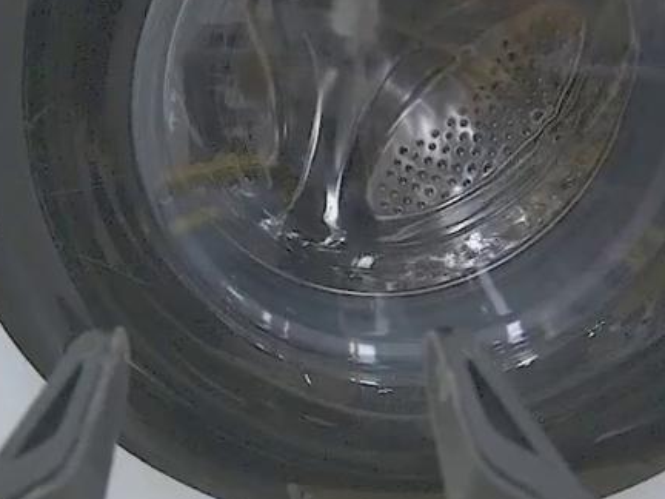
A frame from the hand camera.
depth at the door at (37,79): 35.9 cm.
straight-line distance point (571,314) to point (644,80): 13.7 cm.
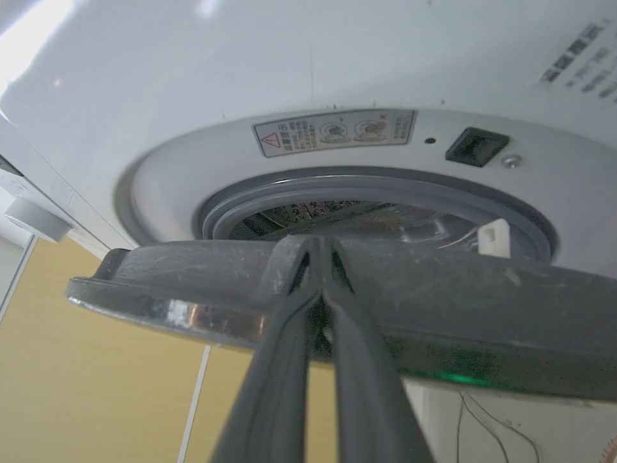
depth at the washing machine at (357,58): 10.3 cm.
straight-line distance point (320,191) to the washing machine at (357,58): 10.4 cm.
